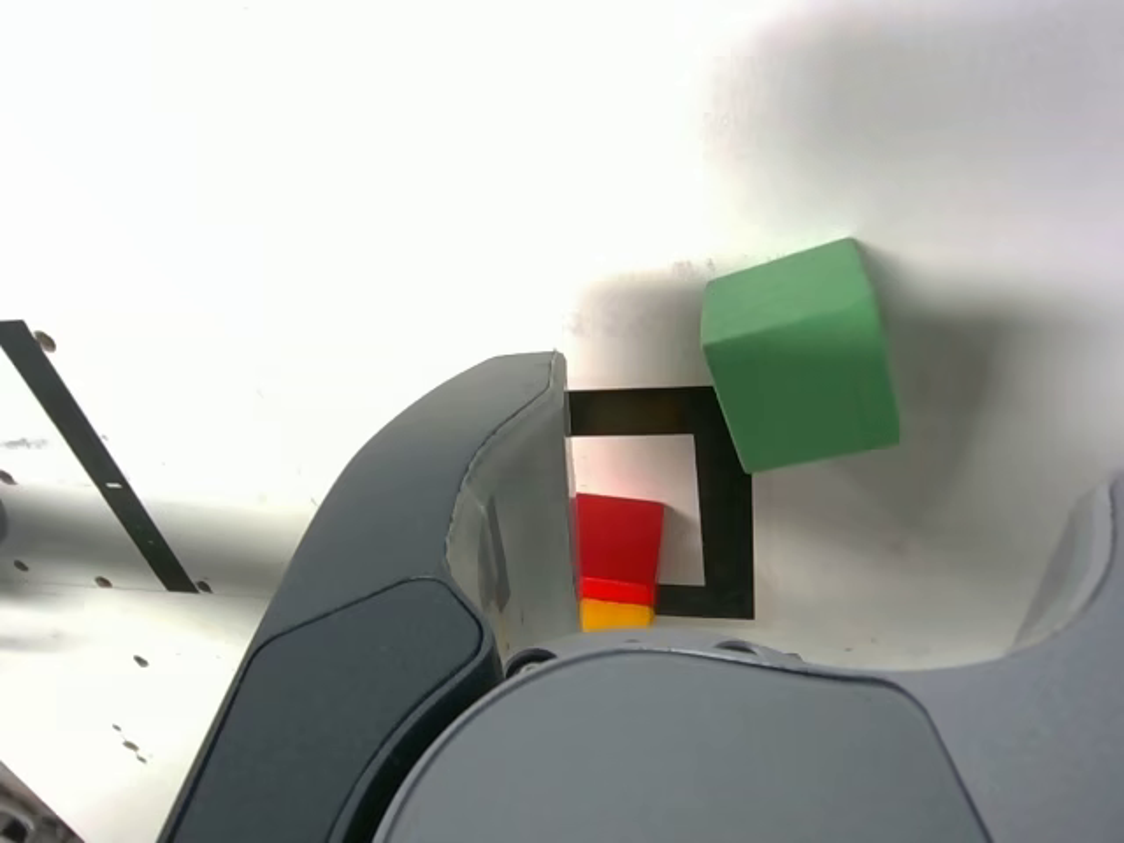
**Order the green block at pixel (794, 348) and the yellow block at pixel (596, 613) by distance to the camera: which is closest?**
the green block

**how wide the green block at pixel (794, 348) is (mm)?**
38 mm

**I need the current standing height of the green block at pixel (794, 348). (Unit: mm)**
40 mm

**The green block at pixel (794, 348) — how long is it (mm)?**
54 mm

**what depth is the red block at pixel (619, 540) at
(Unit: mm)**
230 mm

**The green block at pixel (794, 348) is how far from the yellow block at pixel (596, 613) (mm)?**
110 mm

